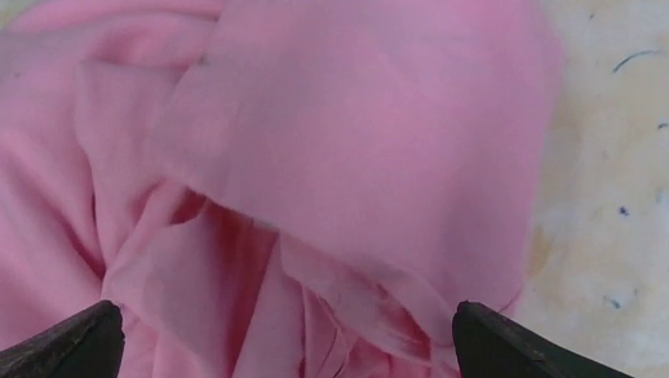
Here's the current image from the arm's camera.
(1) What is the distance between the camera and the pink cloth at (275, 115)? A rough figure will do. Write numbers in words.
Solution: Eighteen centimetres
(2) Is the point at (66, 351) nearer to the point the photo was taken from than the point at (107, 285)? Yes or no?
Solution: Yes
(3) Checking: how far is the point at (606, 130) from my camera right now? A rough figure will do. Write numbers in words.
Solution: Twenty-two centimetres
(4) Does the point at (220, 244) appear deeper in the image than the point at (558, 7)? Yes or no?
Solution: No
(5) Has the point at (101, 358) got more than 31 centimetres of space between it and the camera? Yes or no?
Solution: No
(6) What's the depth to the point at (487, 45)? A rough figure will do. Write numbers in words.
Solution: Twenty centimetres
